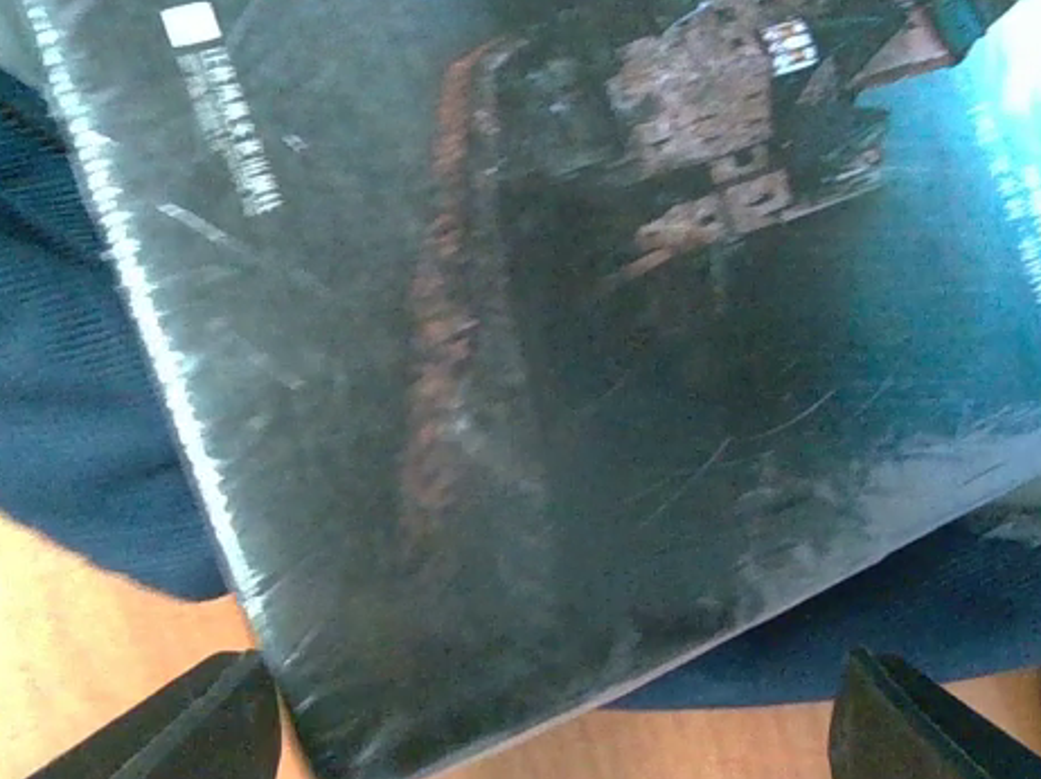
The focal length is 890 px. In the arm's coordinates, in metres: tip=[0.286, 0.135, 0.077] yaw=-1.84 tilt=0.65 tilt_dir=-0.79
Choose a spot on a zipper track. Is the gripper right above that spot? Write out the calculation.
Zipper track: at (14, 113)
Spot straight below the gripper: (554, 700)
Gap right in the picture: about -0.059 m
Gap up in the picture: about 0.064 m
Picture right, in the arm's axes = (cos(yaw), sin(yaw)) = (cos(-1.84), sin(-1.84)) = (-0.266, -0.964)
Picture up, in the arm's axes = (-sin(yaw), cos(yaw)) = (0.964, -0.266)
Move = gap right * picture right + gap up * picture up = -0.059 * (-0.266, -0.964) + 0.064 * (0.964, -0.266) = (0.077, 0.040) m
New position = tip + move = (0.286, 0.135) + (0.077, 0.040) = (0.363, 0.175) m
Length of the move = sqrt(0.077^2 + 0.040^2) = 0.087 m
Lined up (within 0.02 m)? 0.087 >= 0.02, so no
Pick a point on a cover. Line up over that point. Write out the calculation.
Cover: at (620, 237)
Spot straight below the gripper: (554, 700)
Gap right in the picture: about 0.006 m
Gap up in the picture: about 0.050 m
Picture right, in the arm's axes = (cos(yaw), sin(yaw)) = (cos(-1.84), sin(-1.84)) = (-0.266, -0.964)
Picture up, in the arm's axes = (-sin(yaw), cos(yaw)) = (0.964, -0.266)
Move = gap right * picture right + gap up * picture up = 0.006 * (-0.266, -0.964) + 0.050 * (0.964, -0.266) = (0.047, -0.019) m
New position = tip + move = (0.286, 0.135) + (0.047, -0.019) = (0.333, 0.116) m
Length of the move = sqrt(0.047^2 + (-0.019)^2) = 0.051 m
Lined up already (within 0.02 m)? 0.051 >= 0.02, so no
